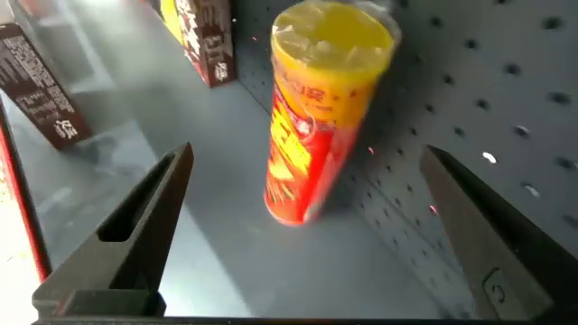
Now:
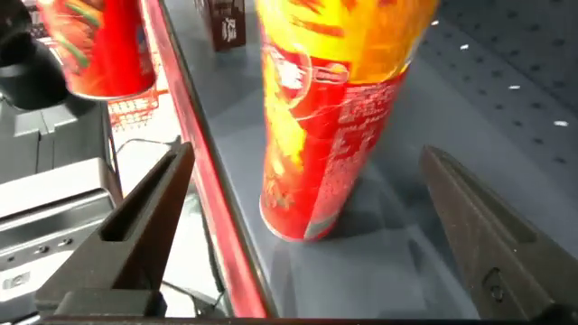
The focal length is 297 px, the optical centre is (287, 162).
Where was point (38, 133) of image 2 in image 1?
out of view
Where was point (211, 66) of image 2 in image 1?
[57, 164]
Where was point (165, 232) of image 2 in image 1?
on the gripper
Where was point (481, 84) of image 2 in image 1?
hidden
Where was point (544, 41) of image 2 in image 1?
hidden
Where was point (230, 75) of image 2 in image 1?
[79, 172]
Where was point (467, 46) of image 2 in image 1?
hidden
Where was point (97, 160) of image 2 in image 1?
out of view
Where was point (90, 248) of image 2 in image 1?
on the gripper
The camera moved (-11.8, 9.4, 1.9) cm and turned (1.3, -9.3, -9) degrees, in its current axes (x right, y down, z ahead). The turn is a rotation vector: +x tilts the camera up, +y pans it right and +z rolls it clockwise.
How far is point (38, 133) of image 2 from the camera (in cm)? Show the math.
Same point in image 1: out of view, so can't triangulate
Depth ~ 41.6 cm
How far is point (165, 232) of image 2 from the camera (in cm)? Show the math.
Same point in image 1: it moves with the camera, so can't triangulate
Depth ~ 9.2 cm
